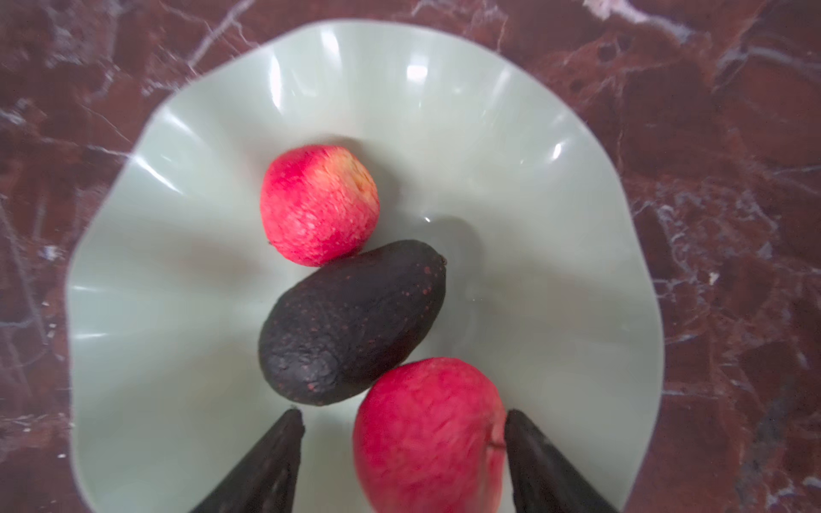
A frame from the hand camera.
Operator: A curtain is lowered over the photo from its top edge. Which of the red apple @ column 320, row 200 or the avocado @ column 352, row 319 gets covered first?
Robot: the red apple
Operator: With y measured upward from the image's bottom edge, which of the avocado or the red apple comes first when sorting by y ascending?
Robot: the avocado
